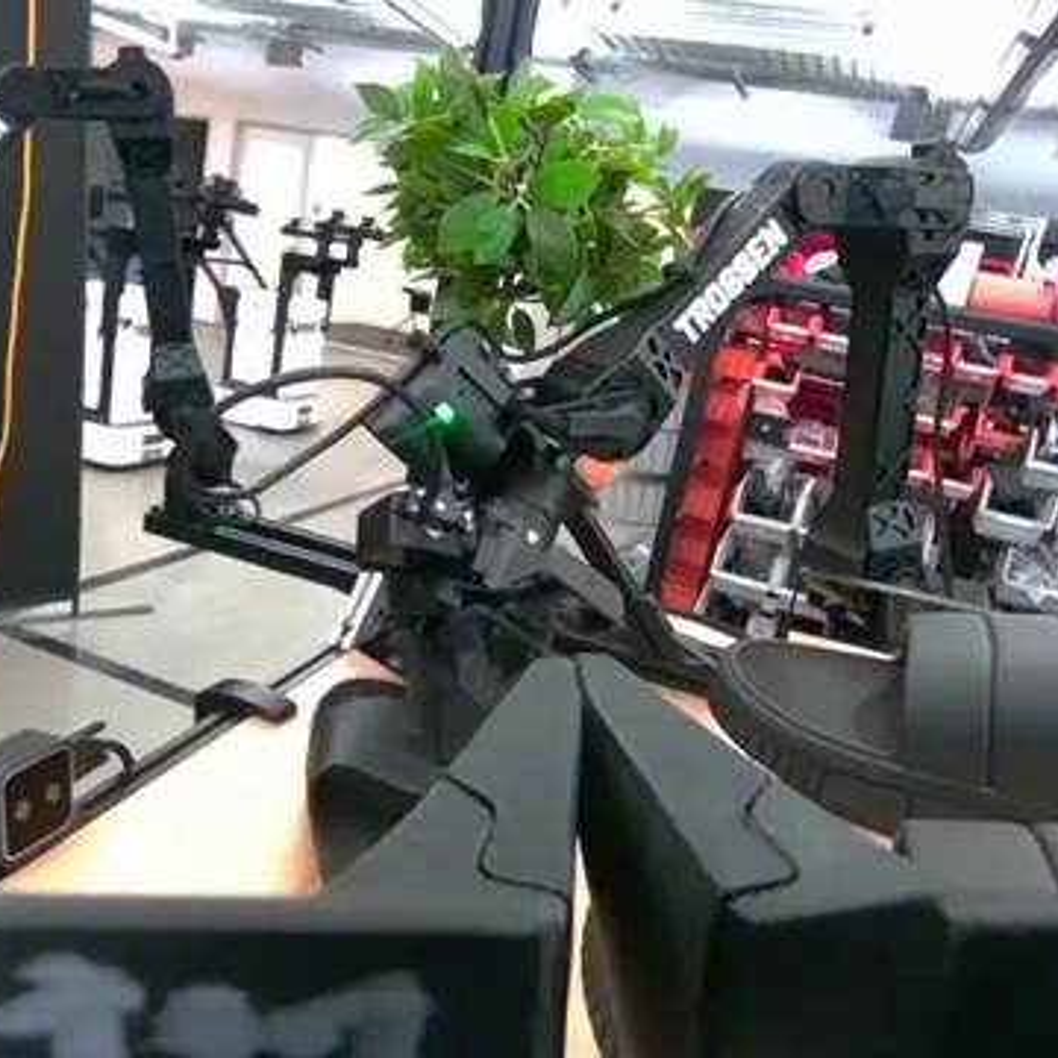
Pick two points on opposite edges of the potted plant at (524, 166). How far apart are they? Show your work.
True span ≈ 16.0 cm
Edge pixels: (469, 66), (603, 307)
Span in pixels = √((603 − 469)² + (307 − 66)²) = 276 px
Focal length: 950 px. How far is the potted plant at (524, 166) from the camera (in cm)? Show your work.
Depth = focal length × true span / span in pixels = 950 × 16.0 / 276 = 55.1 cm
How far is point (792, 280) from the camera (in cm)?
200.1
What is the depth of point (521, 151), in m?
0.54
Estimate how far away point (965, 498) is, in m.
1.84
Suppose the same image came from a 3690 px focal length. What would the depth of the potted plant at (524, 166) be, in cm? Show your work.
Depth = focal length × true span / span in pixels = 3690 × 16.0 / 276 = 213.9 cm
